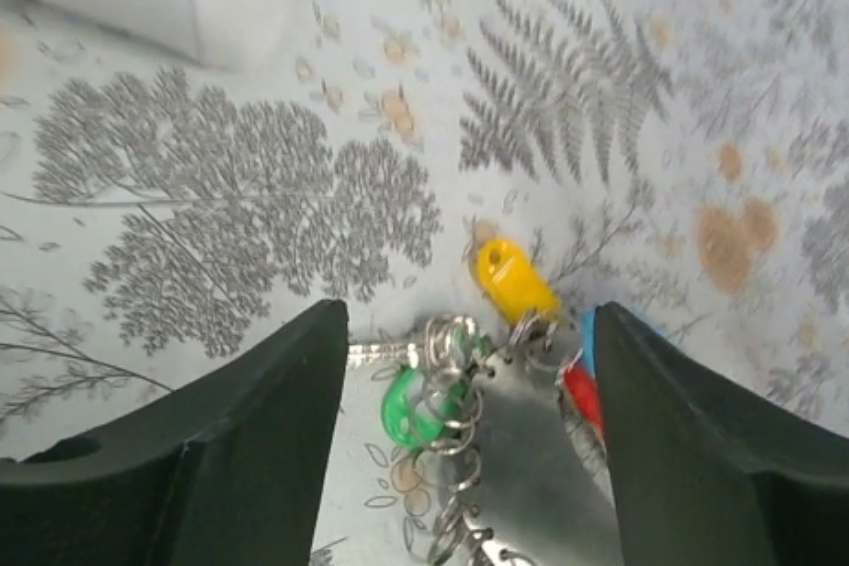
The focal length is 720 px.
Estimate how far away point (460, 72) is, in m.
0.293
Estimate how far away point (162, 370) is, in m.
0.199
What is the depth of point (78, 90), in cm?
20.5
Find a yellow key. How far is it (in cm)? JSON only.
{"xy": [509, 282], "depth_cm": 27.1}
